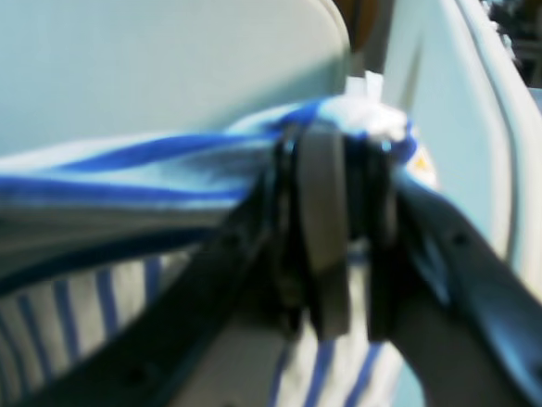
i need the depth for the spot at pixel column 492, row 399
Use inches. roughly 2.4 in
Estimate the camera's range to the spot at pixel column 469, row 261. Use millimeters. roughly 75 mm
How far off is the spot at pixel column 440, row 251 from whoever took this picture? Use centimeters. roughly 7.8 cm
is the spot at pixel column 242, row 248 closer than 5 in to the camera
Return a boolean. true
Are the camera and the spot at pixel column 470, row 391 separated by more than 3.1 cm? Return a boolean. true
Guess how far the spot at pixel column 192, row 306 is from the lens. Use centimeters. roughly 7.3 cm
